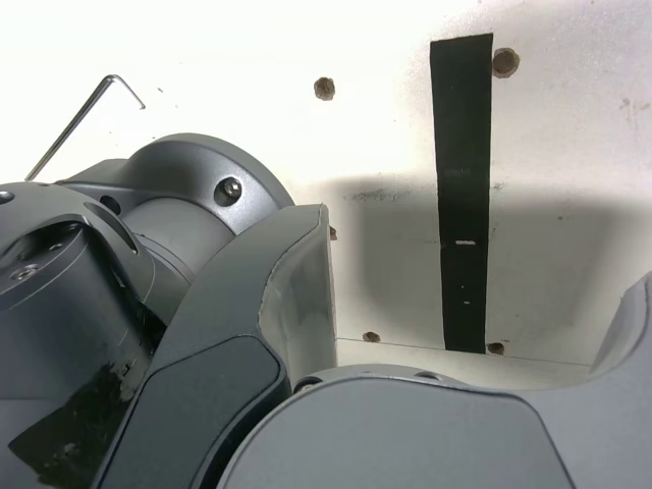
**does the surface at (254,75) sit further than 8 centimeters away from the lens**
yes

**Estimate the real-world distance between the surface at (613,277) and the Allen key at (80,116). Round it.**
Around 26 centimeters.

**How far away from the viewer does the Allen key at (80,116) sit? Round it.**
20 centimeters or so.

